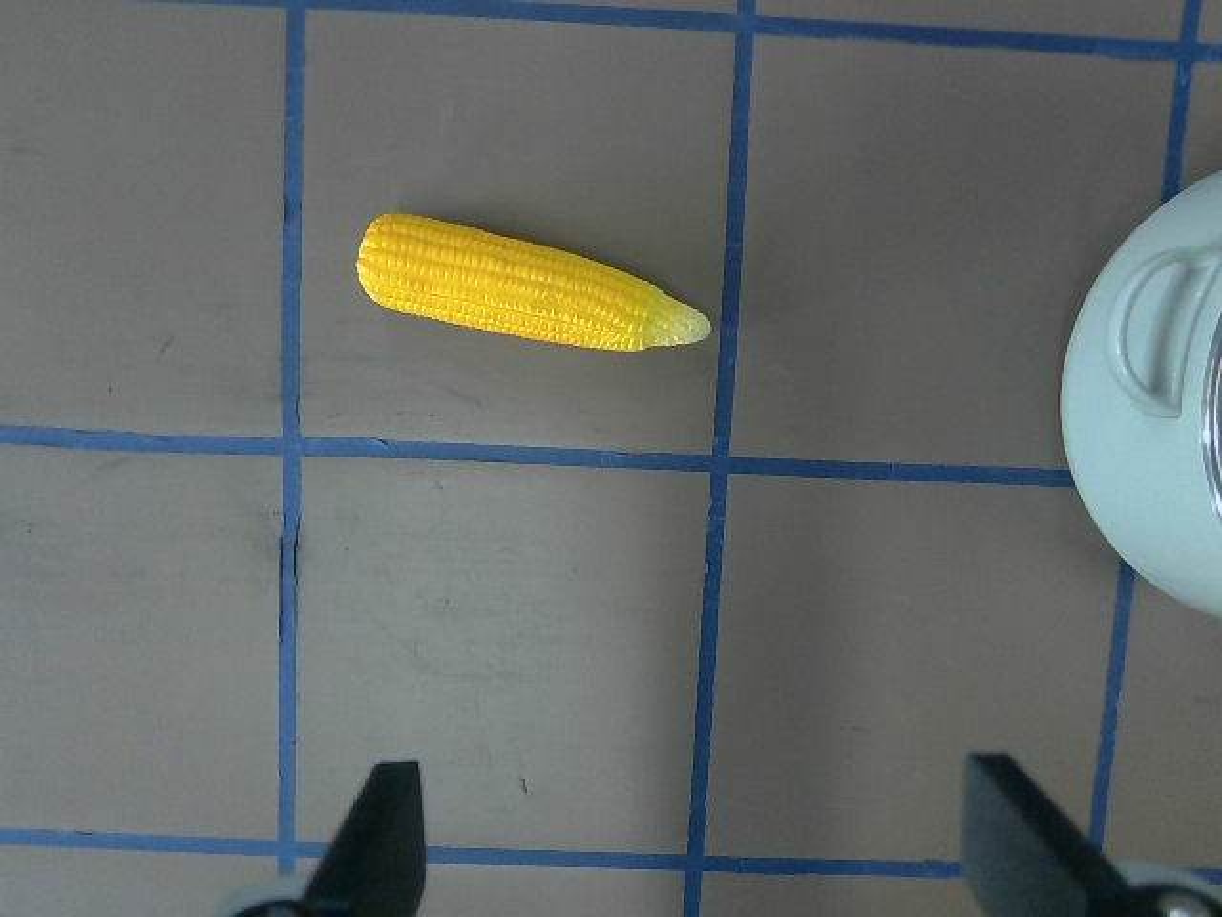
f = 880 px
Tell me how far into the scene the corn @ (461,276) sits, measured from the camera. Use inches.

17.3

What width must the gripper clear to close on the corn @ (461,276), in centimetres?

4.7

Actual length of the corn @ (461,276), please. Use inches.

7.2

